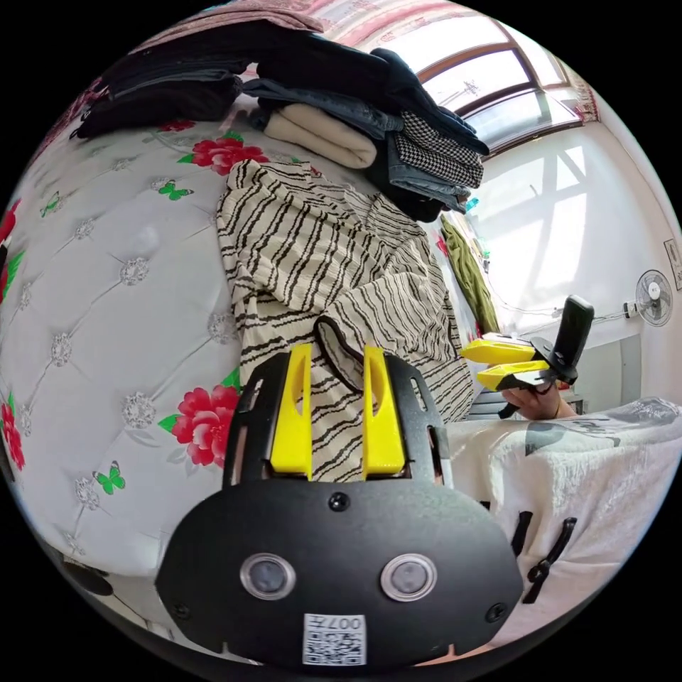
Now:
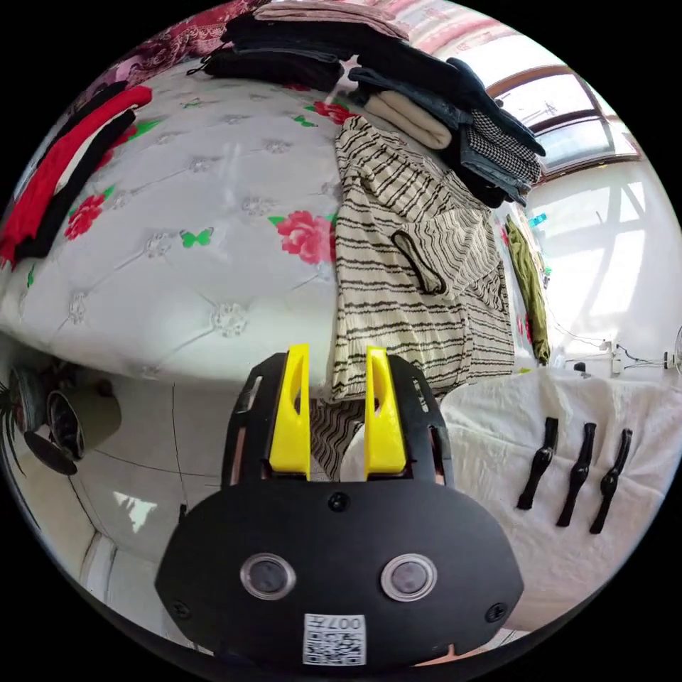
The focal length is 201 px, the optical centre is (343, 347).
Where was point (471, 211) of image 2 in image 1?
[409, 246]
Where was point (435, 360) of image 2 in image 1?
hidden
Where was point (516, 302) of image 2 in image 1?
[464, 316]
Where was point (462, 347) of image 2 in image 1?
hidden
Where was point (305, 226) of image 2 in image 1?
[206, 412]
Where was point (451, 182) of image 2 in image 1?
[380, 209]
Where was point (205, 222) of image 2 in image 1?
[104, 451]
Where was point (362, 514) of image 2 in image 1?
on the gripper
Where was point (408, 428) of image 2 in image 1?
on the gripper
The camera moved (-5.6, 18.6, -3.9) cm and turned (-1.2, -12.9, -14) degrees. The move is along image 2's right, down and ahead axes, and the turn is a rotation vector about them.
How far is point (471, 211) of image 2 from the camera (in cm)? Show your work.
In image 1: (409, 246)
Lens distortion: too large to triangulate
Depth ≈ 42.8 cm
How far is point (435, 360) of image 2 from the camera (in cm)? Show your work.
In image 1: hidden, so can't triangulate
Depth ≈ 30.2 cm
